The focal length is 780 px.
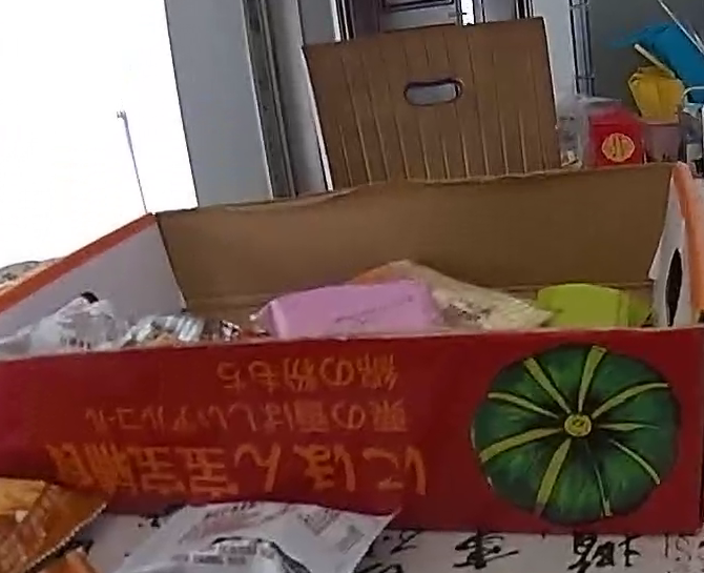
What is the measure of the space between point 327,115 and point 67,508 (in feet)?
3.278

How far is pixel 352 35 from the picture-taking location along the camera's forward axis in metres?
4.657

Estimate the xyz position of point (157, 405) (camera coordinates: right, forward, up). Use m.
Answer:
(-0.065, 0.250, -0.037)

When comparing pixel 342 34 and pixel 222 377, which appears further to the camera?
pixel 342 34

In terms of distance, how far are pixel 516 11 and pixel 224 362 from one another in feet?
15.064

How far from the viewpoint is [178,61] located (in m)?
2.797

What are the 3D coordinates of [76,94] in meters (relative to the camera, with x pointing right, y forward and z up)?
(-1.079, 2.843, 0.761)

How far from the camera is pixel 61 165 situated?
295.3 cm

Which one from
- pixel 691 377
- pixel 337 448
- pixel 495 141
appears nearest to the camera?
pixel 691 377

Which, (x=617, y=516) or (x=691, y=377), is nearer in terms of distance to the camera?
(x=691, y=377)

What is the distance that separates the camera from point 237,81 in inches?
131.41

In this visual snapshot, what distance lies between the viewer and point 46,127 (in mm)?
2914

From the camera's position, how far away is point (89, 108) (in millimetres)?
2852

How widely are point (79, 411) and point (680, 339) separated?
0.199 m

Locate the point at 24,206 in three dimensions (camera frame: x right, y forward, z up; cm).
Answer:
(-136.5, 305.0, 36.9)

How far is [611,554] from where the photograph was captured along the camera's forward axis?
20.6cm

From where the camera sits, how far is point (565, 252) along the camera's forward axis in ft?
1.349

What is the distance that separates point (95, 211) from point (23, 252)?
0.419 m

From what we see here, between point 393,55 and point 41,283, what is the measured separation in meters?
0.928

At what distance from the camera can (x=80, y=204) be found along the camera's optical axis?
2993 millimetres

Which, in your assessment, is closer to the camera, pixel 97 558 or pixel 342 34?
pixel 97 558

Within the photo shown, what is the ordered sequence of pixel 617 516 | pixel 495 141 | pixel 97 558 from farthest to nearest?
pixel 495 141 → pixel 97 558 → pixel 617 516

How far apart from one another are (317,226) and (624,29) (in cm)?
268.4
